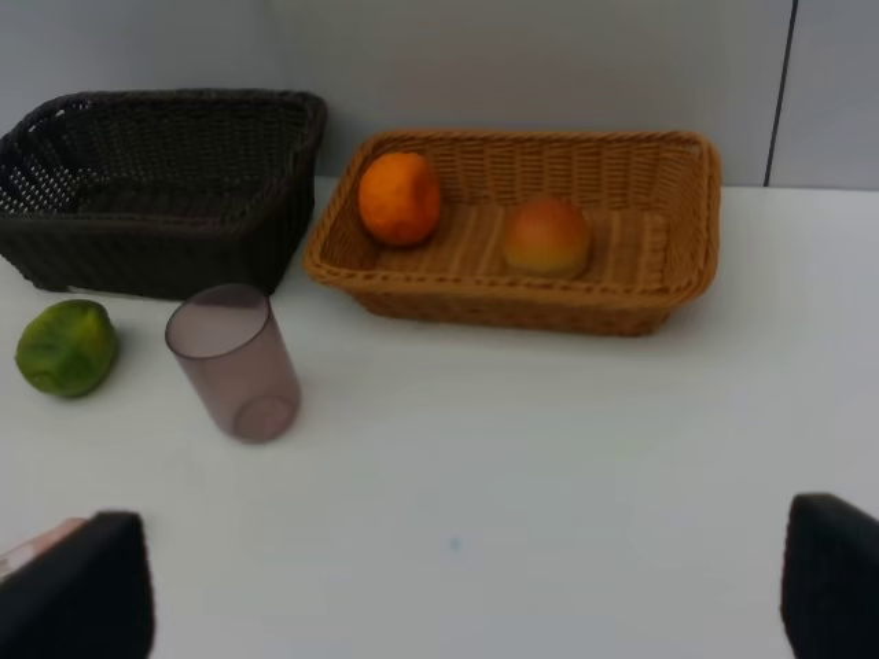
Query: How far left/right must the TCP travel to sit in line with the cup seen at <236, 360>, in m?
Result: 0.128 m to the left
Query: If we only count the gripper's forward direction, how far is the cup seen at <236, 360> from the fingertips, in m?
Result: about 0.373 m
